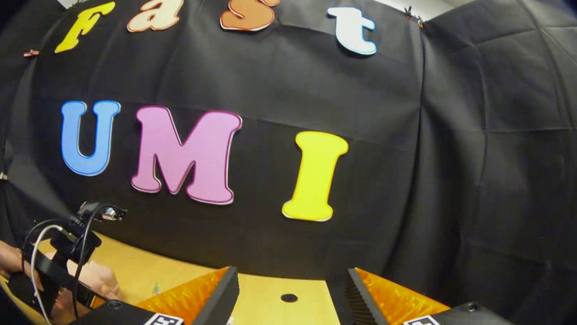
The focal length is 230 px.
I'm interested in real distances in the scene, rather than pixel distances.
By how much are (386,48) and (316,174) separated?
1.934 ft

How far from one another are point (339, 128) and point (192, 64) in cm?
52.8

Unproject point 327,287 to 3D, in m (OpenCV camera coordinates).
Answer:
(0.139, 0.508, 0.689)

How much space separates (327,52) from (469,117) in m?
0.527

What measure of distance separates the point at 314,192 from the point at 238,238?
301mm

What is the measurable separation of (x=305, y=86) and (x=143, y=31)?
678mm

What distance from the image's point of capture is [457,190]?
0.565m

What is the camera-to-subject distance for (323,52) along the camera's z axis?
2.152 ft

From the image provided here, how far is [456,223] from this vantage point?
54.3 cm

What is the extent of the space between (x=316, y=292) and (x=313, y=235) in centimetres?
23.7

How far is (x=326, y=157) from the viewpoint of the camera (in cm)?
67.6

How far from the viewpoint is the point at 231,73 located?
63.4cm

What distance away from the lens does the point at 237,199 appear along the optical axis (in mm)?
664

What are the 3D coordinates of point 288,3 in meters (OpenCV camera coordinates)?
(-0.004, -0.659, 0.635)

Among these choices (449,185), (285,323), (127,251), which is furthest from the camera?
(127,251)

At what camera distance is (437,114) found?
650 mm

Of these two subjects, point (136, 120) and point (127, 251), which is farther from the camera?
point (127, 251)

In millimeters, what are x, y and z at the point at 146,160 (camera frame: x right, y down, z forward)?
(-453, -12, 618)

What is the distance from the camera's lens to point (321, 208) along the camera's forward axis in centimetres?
69.0

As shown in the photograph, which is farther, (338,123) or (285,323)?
(338,123)

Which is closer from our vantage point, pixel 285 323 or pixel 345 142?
pixel 285 323

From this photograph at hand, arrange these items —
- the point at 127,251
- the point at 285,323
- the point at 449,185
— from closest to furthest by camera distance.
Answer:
the point at 285,323 < the point at 449,185 < the point at 127,251

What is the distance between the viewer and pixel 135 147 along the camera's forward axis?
614 millimetres
